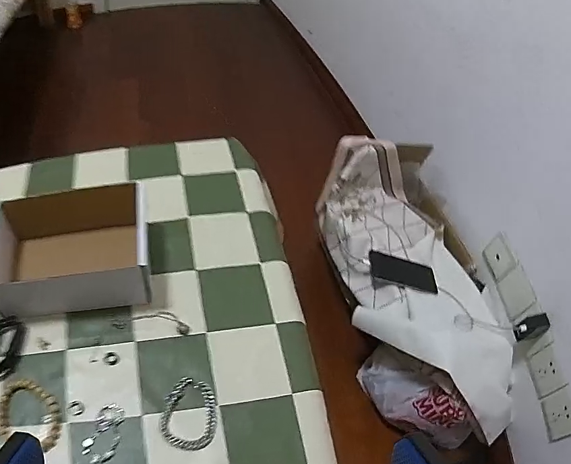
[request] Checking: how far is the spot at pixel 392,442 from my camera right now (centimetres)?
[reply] The camera is 82.0 centimetres from the spot at pixel 392,442.
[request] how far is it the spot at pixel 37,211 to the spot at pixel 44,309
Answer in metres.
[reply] I get 0.124 metres.
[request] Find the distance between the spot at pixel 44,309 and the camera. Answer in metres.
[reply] 0.395 metres from the camera.
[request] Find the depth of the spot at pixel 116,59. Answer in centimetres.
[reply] Estimated at 164.0 centimetres.
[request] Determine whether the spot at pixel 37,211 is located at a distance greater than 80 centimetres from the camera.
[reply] Nope
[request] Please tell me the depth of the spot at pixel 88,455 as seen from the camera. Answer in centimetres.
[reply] Looks like 32.0 centimetres.
